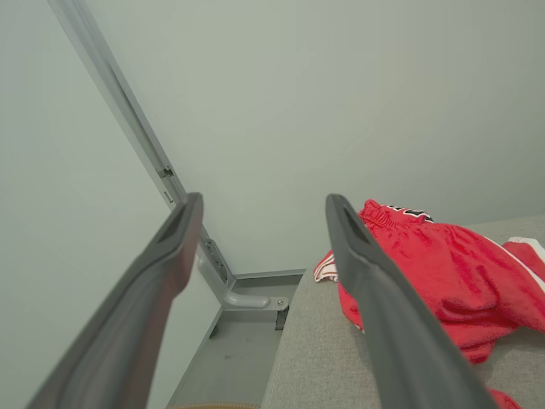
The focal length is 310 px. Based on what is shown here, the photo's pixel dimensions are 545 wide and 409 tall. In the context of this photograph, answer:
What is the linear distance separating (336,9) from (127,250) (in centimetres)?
69.0

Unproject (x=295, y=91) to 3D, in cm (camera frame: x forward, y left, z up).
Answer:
(65.1, -5.2, 24.9)

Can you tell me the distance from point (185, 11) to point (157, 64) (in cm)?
14.6

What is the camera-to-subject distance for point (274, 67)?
0.631 meters

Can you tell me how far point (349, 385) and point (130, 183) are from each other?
26.27 inches

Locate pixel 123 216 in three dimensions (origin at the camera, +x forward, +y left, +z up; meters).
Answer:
(0.722, 0.363, -0.028)

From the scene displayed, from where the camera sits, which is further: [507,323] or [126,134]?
[126,134]

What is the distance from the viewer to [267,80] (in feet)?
2.138

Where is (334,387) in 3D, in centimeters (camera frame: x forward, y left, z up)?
(31.5, -6.2, -18.3)

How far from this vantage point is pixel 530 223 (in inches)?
16.14

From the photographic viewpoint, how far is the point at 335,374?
32.6 cm

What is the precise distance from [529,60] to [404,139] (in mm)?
244

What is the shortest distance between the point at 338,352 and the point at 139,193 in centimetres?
63.4

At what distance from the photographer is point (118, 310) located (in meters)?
0.063

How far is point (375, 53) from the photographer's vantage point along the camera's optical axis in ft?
1.880

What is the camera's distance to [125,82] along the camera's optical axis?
0.732m

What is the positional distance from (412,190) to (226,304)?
2.151 feet

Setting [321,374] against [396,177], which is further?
[396,177]

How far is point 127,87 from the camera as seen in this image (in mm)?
738

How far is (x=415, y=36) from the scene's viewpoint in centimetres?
54.5

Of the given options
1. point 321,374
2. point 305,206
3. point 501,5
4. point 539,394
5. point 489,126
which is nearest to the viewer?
point 539,394

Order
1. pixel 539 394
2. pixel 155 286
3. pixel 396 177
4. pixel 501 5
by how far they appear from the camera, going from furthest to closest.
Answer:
pixel 396 177 → pixel 501 5 → pixel 539 394 → pixel 155 286

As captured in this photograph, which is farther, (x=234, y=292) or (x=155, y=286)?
(x=234, y=292)
